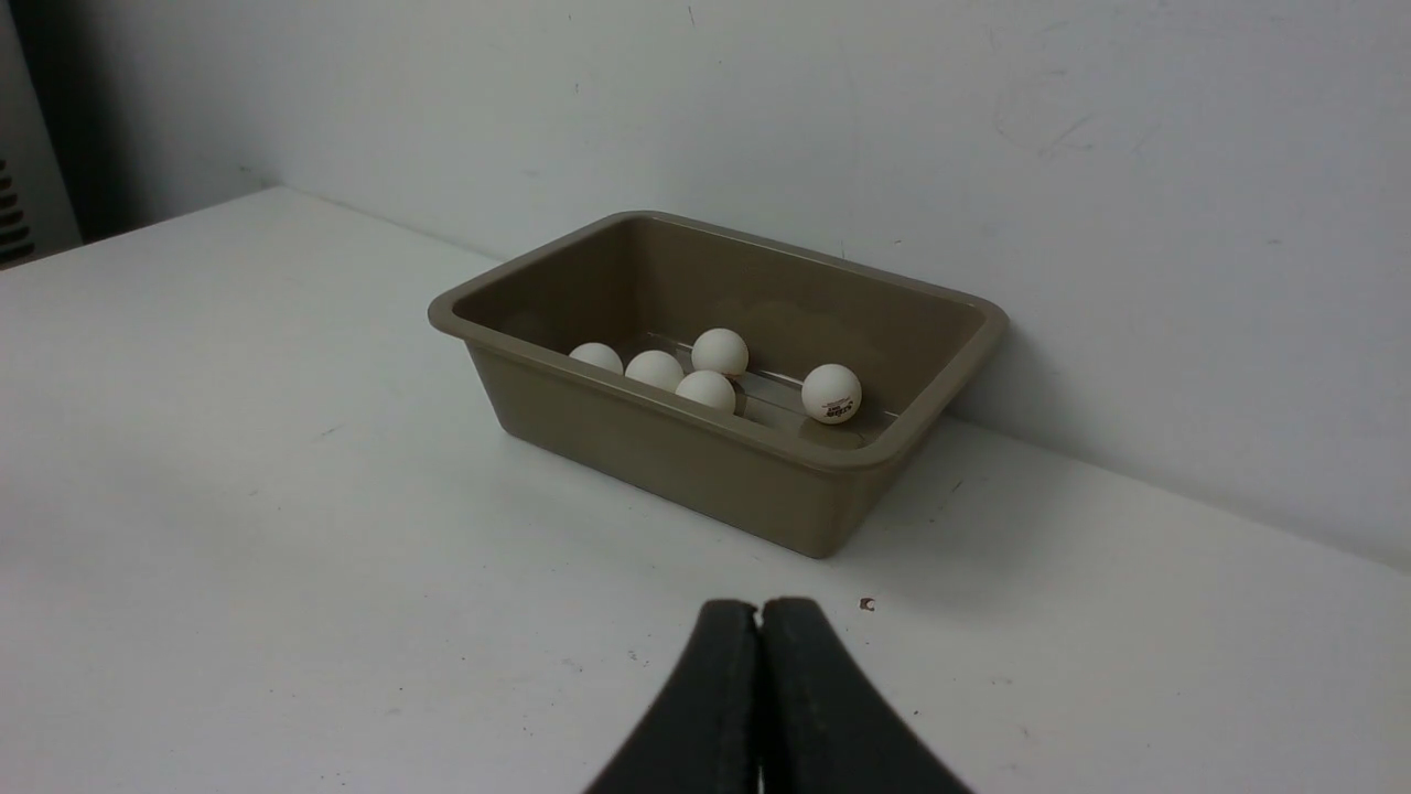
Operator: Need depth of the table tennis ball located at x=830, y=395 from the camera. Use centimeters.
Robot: Approx. 65.9 cm
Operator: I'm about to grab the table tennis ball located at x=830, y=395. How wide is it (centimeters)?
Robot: Approx. 3.9 cm
